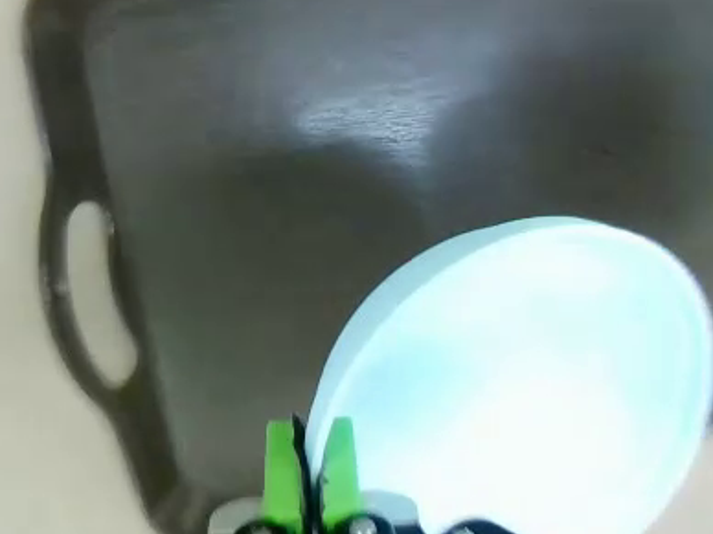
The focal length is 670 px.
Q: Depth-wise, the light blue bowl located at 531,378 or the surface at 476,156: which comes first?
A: The light blue bowl located at 531,378
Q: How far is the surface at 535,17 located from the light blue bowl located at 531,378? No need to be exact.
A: 20cm
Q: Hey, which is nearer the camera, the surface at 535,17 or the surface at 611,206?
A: The surface at 535,17
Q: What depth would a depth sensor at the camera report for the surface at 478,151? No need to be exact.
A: 31cm
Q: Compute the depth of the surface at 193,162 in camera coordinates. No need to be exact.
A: 28cm
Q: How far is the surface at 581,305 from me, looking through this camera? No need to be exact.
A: 16cm
